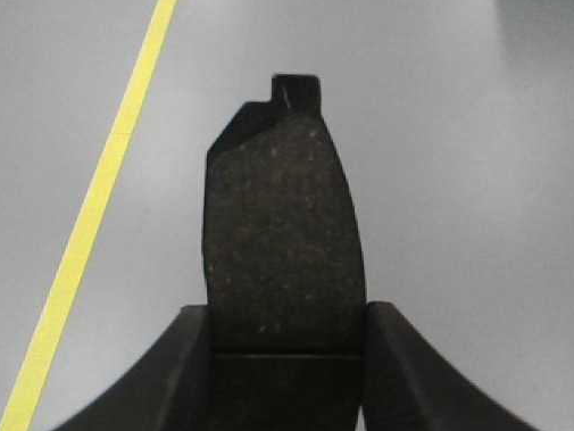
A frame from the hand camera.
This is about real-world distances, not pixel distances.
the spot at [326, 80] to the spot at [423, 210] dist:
0.50 m
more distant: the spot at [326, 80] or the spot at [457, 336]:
The spot at [326, 80]
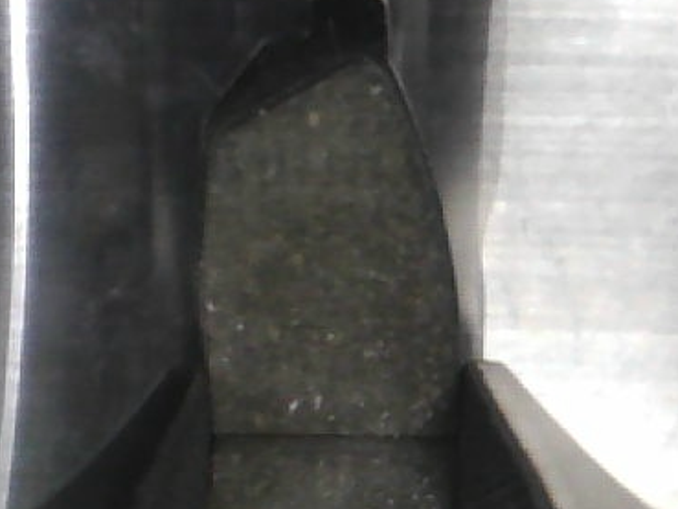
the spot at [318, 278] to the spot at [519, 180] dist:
0.03 m
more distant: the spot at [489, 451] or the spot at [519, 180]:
The spot at [519, 180]
